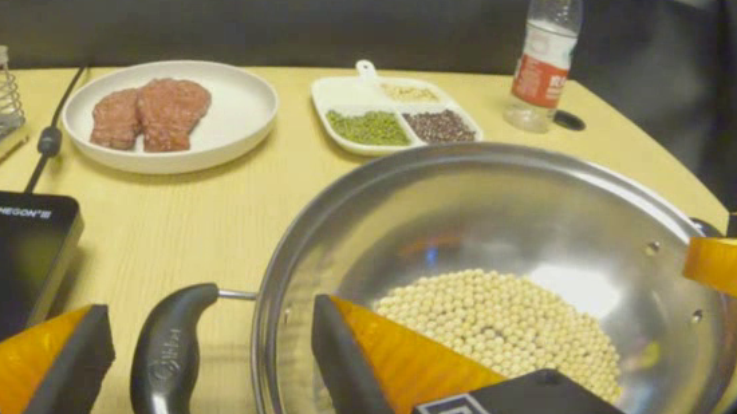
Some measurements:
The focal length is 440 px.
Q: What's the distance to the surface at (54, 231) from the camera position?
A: 20.1 centimeters.
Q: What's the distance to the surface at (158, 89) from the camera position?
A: 40.1 centimeters.
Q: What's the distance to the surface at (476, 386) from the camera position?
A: 11.0 centimeters.
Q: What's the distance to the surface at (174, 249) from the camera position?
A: 28.7 centimeters.
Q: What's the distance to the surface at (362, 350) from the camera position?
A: 13.1 centimeters.
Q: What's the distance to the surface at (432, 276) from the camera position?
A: 29.2 centimeters.
